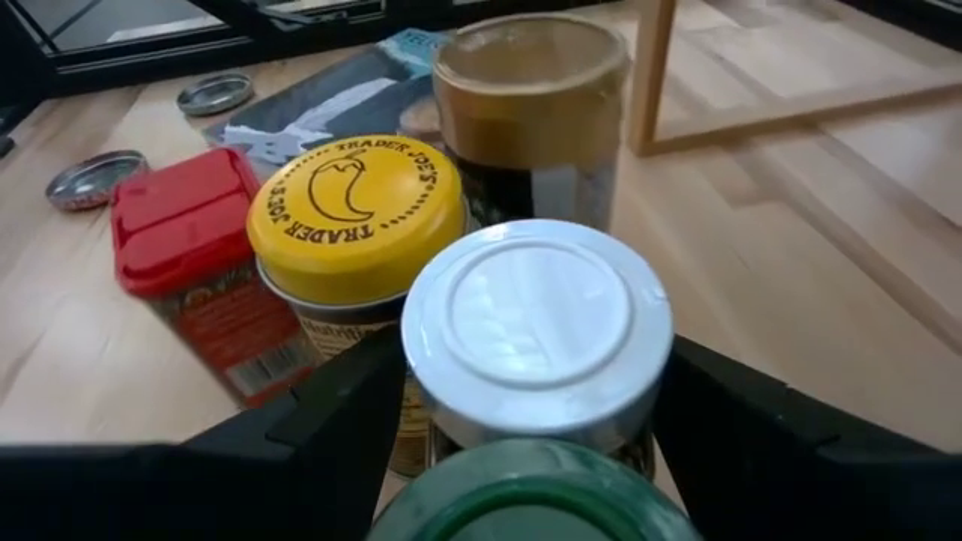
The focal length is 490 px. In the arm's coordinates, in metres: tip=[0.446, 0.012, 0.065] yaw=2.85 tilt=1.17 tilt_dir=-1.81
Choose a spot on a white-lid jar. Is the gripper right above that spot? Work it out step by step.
White-lid jar: at (511, 301)
Going straight down, the gripper lands at: (527, 352)
Gap right in the image ≈ -0.001 m
Gap up in the image ≈ -0.011 m, after correcting for the viewing angle (in raw pixels, the point is above the landing spot)
Image right, in the arm's axes = (cos(yaw), sin(yaw)) = (cos(2.85), sin(2.85)) = (-0.958, 0.287)
Image up, in the arm's axes = (-sin(yaw), cos(yaw)) = (-0.287, -0.958)
Move = gap right × image right + gap up × image up = -0.001 × (-0.958, 0.287) + (-0.011) × (-0.287, -0.958) = (0.004, 0.010) m
Goal = tip + move = (0.446, 0.012) + (0.004, 0.010) = (0.450, 0.022) m
Distance to move = √(0.004² + 0.010²) = 0.011 m
Lined up (within 0.02 m)? 0.011 < 0.02, so yes
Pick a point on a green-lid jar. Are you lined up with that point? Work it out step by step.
Green-lid jar: at (525, 510)
Going straight down, the gripper lands at: (527, 352)
Gap right in the image ≈ -0.002 m
Gap up in the image ≈ -0.043 m
Image right, in the arm's axes = (cos(yaw), sin(yaw)) = (cos(2.85), sin(2.85)) = (-0.958, 0.287)
Image up, in the arm's axes = (-sin(yaw), cos(yaw)) = (-0.287, -0.958)
Move = gap right × image right + gap up × image up = -0.002 × (-0.958, 0.287) + (-0.043) × (-0.287, -0.958) = (0.014, 0.041) m
Goal = tip + move = (0.446, 0.012) + (0.014, 0.041) = (0.460, 0.053) m
Distance to move = √(0.014² + 0.041²) = 0.043 m
Lined up (within 0.02 m)? 0.043 ≥ 0.02, so no
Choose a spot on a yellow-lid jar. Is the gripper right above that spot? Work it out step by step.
Yellow-lid jar: at (356, 211)
Going straight down, the gripper lands at: (527, 352)
Gap right in the image ≈ -0.036 m
Gap up in the image ≈ 0.026 m
Image right, in the arm's axes = (cos(yaw), sin(yaw)) = (cos(2.85), sin(2.85)) = (-0.958, 0.287)
Image up, in the arm's axes = (-sin(yaw), cos(yaw)) = (-0.287, -0.958)
Move = gap right × image right + gap up × image up = -0.036 × (-0.958, 0.287) + 0.026 × (-0.287, -0.958) = (0.027, -0.035) m
Goal = tip + move = (0.446, 0.012) + (0.027, -0.035) = (0.473, -0.023) m
Distance to move = √(0.027² + (-0.035)²) = 0.044 m
Lined up (within 0.02 m)? 0.044 ≥ 0.02, so no
